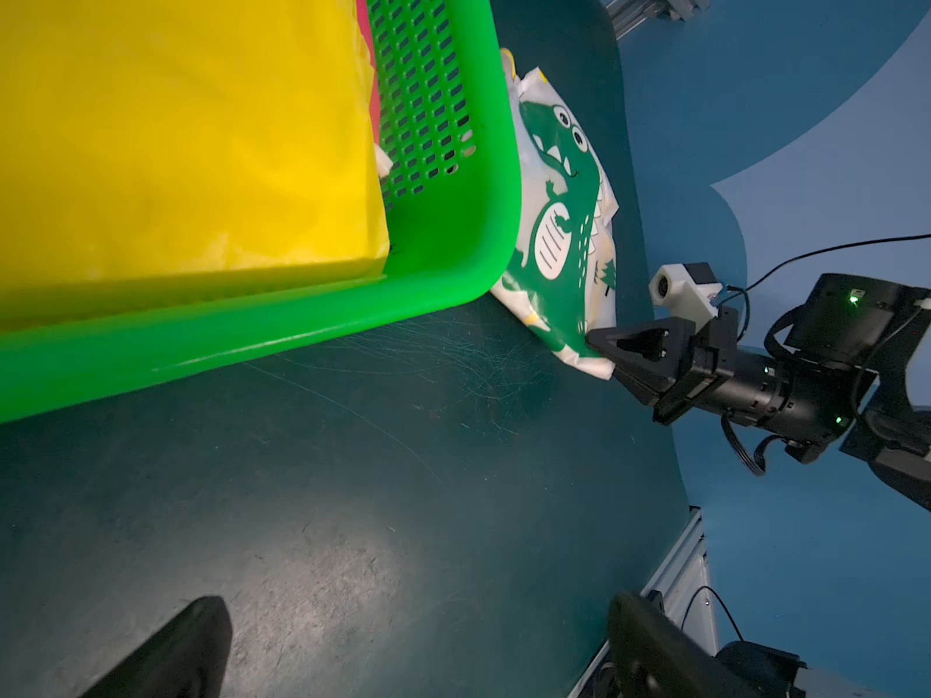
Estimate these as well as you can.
1. Robot self-check: advance 100 millimeters in gripper direction; still short of the yellow sheet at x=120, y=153? Reply YES or NO.
NO
2. The gripper should point straight at the bright green perforated plastic basket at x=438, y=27. How far must it move in each in-plane direction (mm)?
right 7, then up 140
3. Which way should I jog the tool to line it up with the yellow sheet, left or right?
left
4. What's the z-distance of the bright green perforated plastic basket from the camera (mm)?
196
